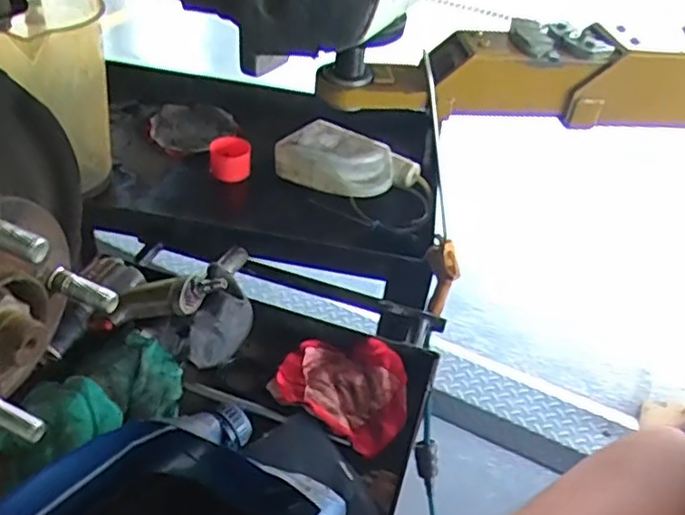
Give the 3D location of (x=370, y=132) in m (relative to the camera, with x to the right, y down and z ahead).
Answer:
(0.045, -0.201, 1.052)

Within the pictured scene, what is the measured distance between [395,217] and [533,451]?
0.916 metres

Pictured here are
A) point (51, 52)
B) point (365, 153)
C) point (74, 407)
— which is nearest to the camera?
point (74, 407)

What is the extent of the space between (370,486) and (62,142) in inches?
18.01

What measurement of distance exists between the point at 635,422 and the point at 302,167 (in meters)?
1.201

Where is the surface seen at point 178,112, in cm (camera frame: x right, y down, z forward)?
(-30.4, -26.7, 120.4)

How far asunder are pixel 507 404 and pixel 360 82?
1.207 m

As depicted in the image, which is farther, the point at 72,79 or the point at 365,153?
the point at 365,153

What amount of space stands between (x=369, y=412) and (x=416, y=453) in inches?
16.88

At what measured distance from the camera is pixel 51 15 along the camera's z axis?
0.971 metres

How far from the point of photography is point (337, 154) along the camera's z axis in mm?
1048

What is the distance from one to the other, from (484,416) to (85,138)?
1202 millimetres

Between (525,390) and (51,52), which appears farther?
(525,390)

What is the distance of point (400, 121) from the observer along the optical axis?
37.53 inches

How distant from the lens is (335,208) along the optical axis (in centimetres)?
102.3

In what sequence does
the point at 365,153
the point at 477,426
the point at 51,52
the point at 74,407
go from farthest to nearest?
the point at 477,426 → the point at 365,153 → the point at 51,52 → the point at 74,407

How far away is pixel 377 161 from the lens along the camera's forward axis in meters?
1.046

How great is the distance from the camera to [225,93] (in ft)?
4.086

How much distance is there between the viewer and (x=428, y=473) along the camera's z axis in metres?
1.115

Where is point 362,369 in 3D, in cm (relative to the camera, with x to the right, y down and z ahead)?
(2.4, 13.1, 76.3)

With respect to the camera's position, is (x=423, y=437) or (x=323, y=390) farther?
(x=423, y=437)

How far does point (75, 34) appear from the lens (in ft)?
2.797

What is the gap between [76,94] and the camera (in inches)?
35.13
